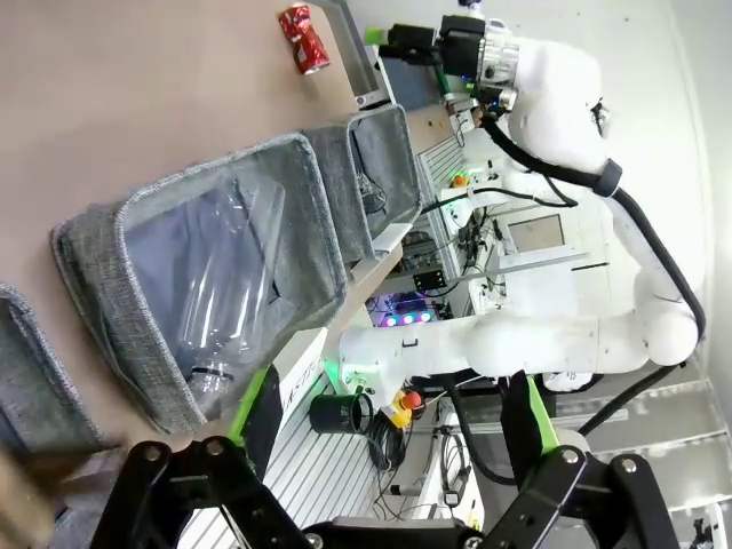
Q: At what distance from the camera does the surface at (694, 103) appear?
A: 234.2 cm
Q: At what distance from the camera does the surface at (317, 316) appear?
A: 52.1 cm
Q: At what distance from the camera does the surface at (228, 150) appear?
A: 49.8 cm
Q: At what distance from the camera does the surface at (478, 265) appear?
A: 227.0 cm
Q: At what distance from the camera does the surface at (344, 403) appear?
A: 79.3 cm
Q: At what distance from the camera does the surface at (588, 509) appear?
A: 9.3 cm
